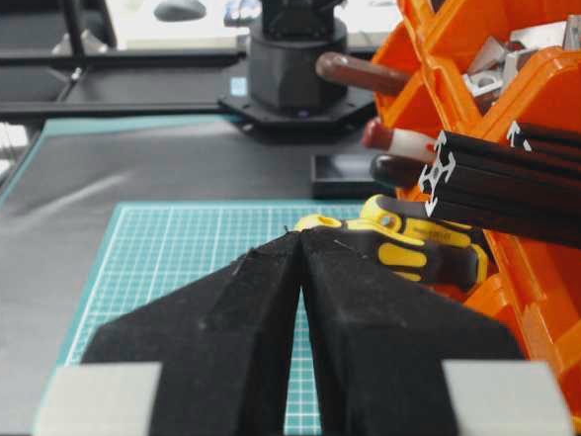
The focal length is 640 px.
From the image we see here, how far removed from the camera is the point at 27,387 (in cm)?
43.9

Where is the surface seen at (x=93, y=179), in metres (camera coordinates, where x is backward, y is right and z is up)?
(-0.631, -0.194, 0.038)

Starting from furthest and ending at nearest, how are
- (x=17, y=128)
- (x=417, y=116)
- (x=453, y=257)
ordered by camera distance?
(x=17, y=128) → (x=417, y=116) → (x=453, y=257)

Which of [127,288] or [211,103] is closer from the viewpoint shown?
[127,288]

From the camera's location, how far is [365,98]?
2.341 feet

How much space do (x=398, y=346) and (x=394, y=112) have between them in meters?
0.369

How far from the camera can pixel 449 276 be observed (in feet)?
1.015

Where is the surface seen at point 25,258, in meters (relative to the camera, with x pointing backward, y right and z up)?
(-0.543, -0.225, -0.034)

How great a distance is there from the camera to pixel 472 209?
0.193 meters

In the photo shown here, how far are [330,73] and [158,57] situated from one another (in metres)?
0.454

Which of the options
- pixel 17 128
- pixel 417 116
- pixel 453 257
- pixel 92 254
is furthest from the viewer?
pixel 17 128

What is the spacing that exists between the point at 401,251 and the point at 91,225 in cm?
35.7

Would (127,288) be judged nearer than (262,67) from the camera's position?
Yes

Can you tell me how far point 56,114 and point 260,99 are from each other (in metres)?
0.235

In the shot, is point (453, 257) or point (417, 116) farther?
point (417, 116)

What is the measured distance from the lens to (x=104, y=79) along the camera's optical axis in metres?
0.814

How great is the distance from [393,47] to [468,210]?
31.6 cm

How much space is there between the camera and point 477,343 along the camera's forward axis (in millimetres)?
72

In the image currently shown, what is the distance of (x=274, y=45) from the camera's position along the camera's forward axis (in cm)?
63.6

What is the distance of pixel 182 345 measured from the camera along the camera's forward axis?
0.237ft

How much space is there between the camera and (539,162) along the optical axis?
191 millimetres

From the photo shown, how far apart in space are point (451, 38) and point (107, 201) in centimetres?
38.8

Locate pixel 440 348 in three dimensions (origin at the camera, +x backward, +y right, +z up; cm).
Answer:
(-7.2, 1.7, -1.5)
